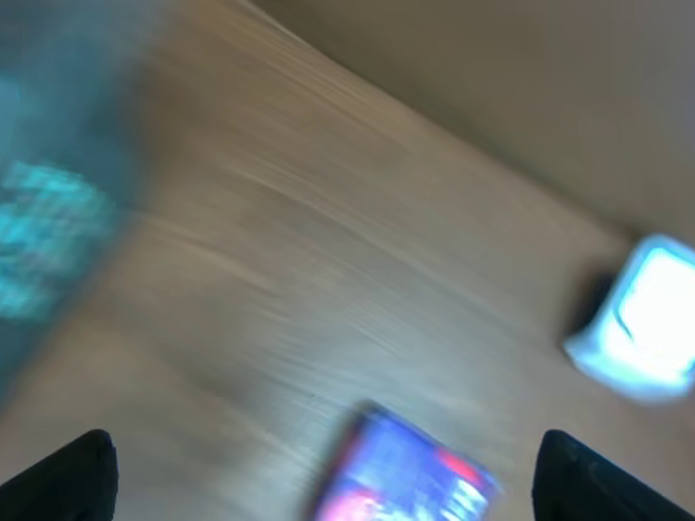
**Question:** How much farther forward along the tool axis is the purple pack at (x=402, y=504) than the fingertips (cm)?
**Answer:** about 22.0 centimetres

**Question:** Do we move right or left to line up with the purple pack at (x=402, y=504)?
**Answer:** right

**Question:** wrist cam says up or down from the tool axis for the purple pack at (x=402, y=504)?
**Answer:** down

